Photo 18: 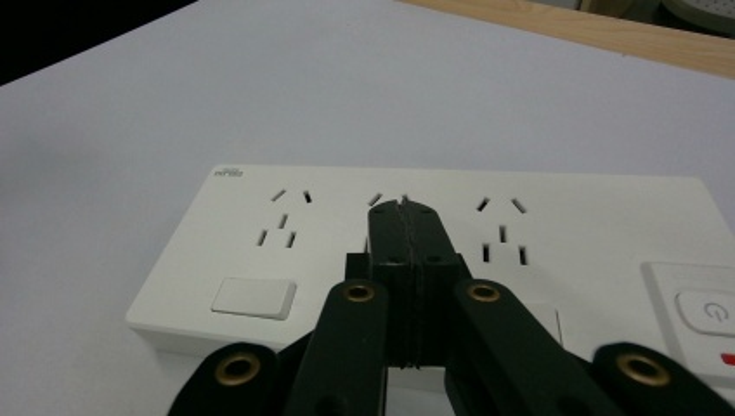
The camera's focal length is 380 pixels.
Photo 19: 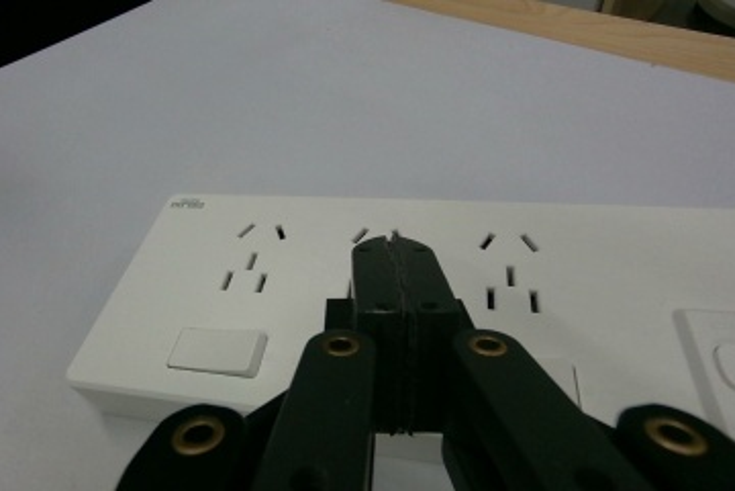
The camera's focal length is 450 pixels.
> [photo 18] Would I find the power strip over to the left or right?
Right
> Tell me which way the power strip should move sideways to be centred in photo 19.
Left
